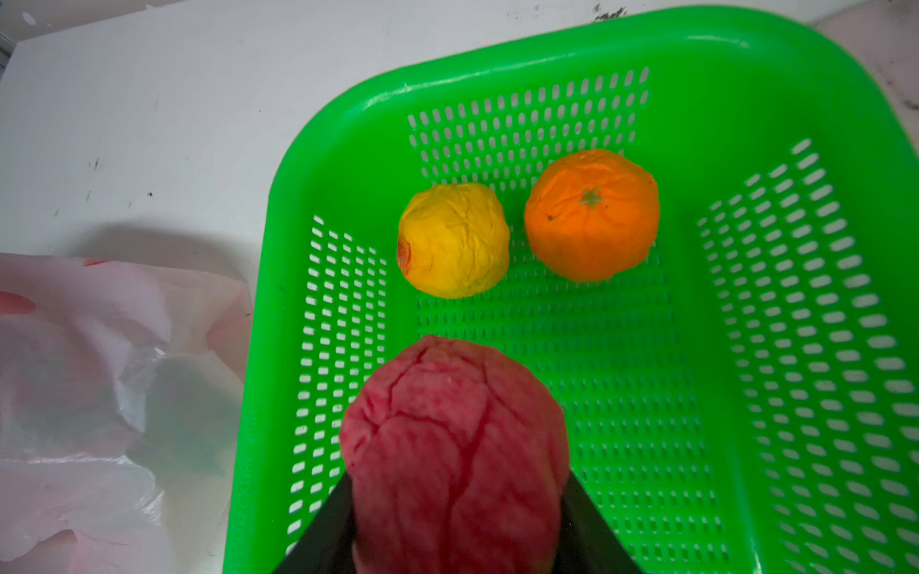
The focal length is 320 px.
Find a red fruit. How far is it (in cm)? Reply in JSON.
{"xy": [455, 436], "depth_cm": 7.0}
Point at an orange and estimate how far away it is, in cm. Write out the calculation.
Location: (591, 215)
Opposite edges: (532, 190), (653, 242)
Apparent size = sqrt((653 - 532)^2 + (242 - 190)^2) = 132 px
True size ≈ 6.8 cm
Depth = focal length * true size / apparent size = 320 * 6.8 / 132 = 16.5 cm
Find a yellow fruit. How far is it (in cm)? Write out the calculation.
Location: (455, 240)
Opposite edges: (397, 241), (509, 241)
Apparent size = 509 - 397 = 112 px
True size ≈ 6.3 cm
Depth = focal length * true size / apparent size = 320 * 6.3 / 112 = 18.0 cm
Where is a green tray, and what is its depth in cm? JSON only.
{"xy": [547, 44], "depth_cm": 16.0}
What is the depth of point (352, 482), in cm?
7.6
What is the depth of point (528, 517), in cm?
6.5
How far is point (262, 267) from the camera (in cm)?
15.6
